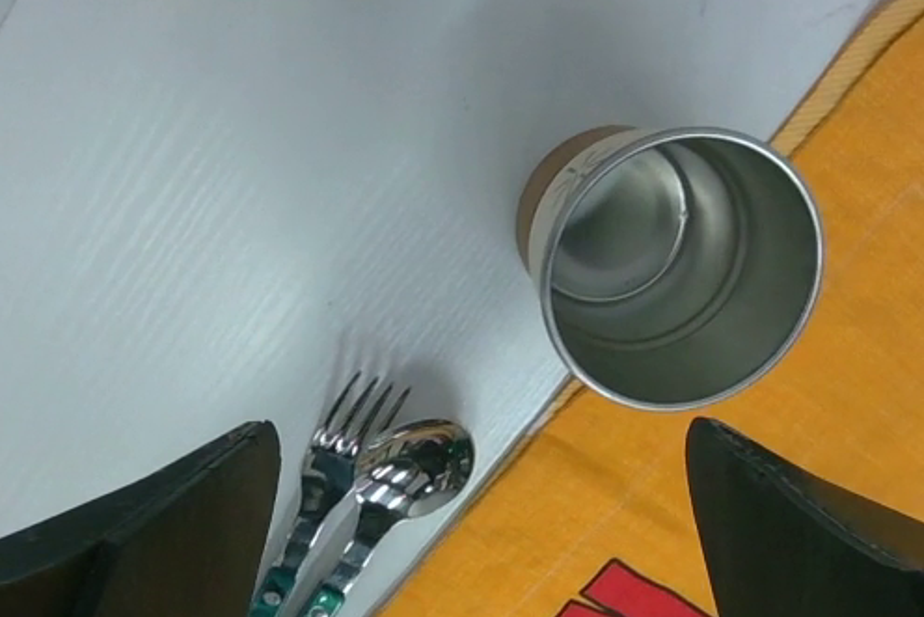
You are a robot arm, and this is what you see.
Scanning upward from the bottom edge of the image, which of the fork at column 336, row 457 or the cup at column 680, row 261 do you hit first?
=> the fork
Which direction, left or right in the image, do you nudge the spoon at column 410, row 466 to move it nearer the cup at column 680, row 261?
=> right
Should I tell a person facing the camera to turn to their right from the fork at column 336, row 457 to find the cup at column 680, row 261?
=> no
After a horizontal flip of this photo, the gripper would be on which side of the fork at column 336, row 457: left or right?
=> left
